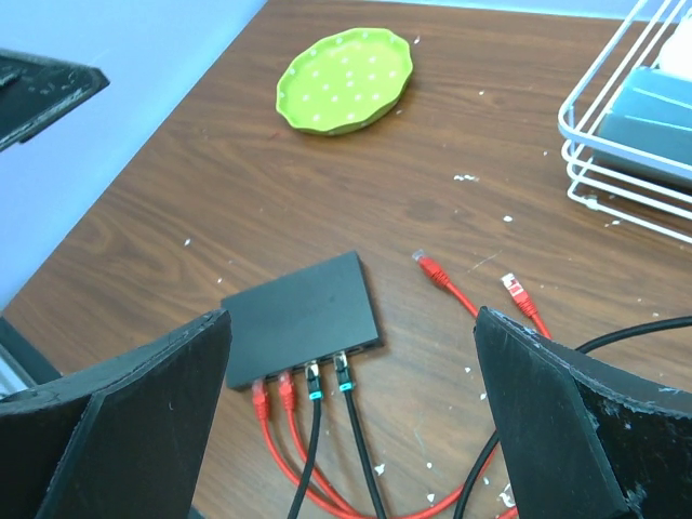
Can you tell how much farther the camera is from the spot at x=258, y=98 than from the spot at x=380, y=190?
Options: 32.1 cm | 15.2 cm
Answer: 15.2 cm
From the spot at x=305, y=96, how far is the spot at x=255, y=466?
Options: 20.3 cm | 13.2 cm | 31.0 cm | 47.5 cm
Answer: 47.5 cm
Tell me which of the spot at x=294, y=70 and the spot at x=255, y=466 is more distant from the lens.
Options: the spot at x=294, y=70 | the spot at x=255, y=466
Answer: the spot at x=294, y=70
Distance between the spot at x=255, y=169 and the spot at x=258, y=98 please
Options: 14.4 cm | 24.9 cm
Answer: 14.4 cm
